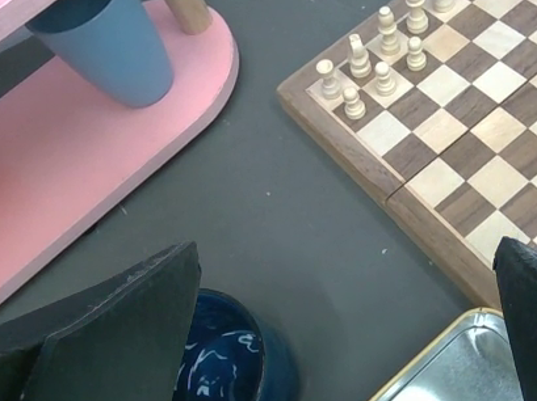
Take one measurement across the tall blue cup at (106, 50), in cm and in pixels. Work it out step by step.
Real size ≈ 6.7 cm
Opposite edges: (78, 73), (148, 17)
Size in pixels = √((148 - 78)² + (73 - 17)²) = 90 px
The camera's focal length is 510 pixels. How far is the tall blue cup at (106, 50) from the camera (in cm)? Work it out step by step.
Depth = focal length · real size / size in pixels = 510 · 6.7 / 90 = 38.0 cm
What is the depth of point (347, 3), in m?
0.490
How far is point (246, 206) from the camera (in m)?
0.411
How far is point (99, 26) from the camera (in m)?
0.353
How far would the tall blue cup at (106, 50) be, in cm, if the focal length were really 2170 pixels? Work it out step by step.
Depth = focal length · real size / size in pixels = 2170 · 6.7 / 90 = 161.5 cm
